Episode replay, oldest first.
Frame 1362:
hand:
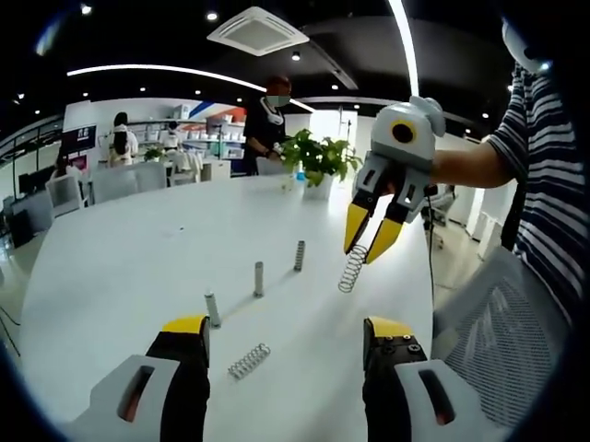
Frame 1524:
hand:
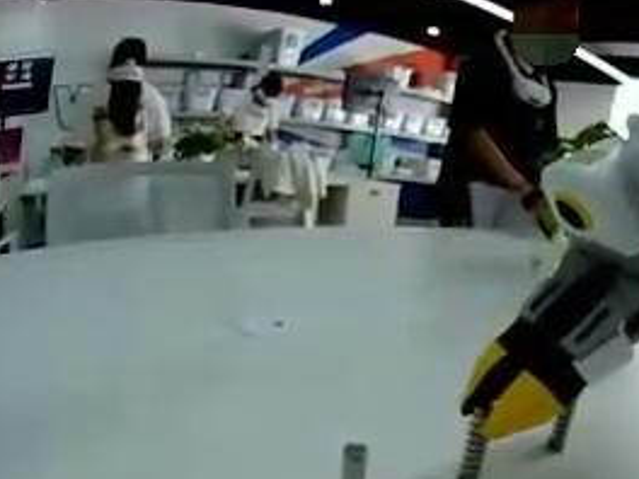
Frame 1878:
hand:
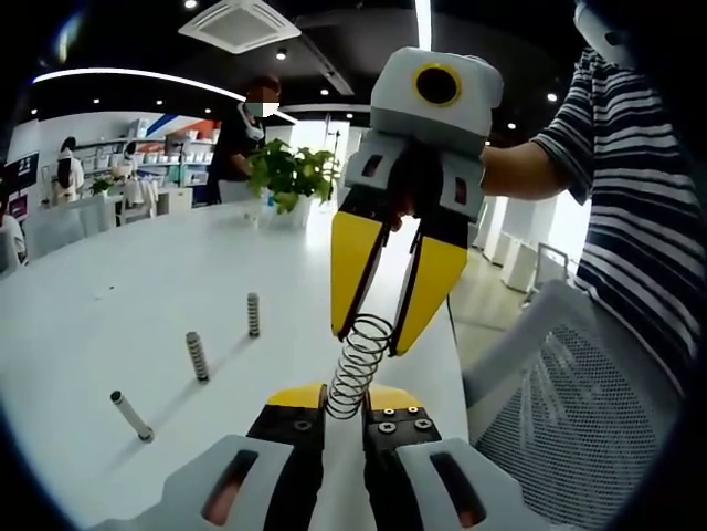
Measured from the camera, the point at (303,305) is 13.9 inches away.
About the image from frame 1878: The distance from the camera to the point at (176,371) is 7.1 inches.
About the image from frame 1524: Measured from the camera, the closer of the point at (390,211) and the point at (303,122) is the point at (390,211).
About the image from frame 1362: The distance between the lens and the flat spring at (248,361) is 6.7 inches.
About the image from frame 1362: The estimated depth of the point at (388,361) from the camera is 2.4 inches.
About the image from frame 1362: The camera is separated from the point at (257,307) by 10.1 inches.
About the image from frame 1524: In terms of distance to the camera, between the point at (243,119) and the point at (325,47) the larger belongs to the point at (325,47).
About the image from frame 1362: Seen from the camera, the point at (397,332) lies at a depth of 3.1 inches.
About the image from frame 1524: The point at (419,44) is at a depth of 221.4 inches.
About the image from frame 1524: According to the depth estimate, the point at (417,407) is 15.2 inches from the camera.
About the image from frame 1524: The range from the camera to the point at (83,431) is 12.9 inches.
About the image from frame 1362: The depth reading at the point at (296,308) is 10.3 inches.
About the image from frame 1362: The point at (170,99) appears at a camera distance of 135.6 inches.
